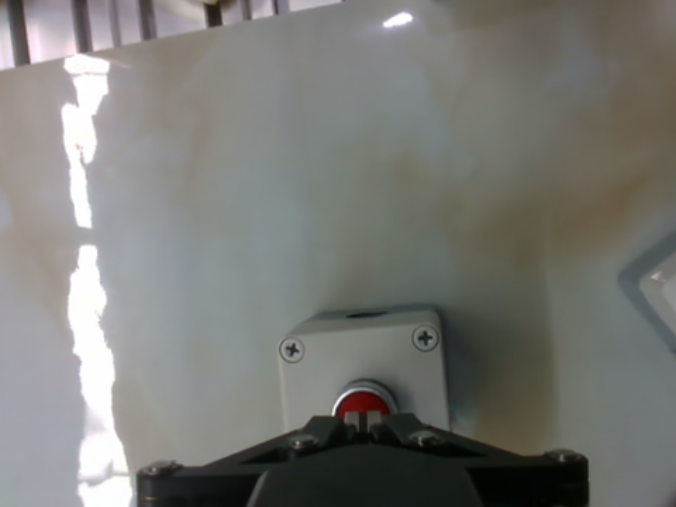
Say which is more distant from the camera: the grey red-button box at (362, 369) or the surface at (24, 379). The surface at (24, 379).
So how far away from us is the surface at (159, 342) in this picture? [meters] 0.379 m.
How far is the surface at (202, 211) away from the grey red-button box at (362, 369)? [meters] 0.152 m.
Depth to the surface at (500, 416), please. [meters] 0.350 m.
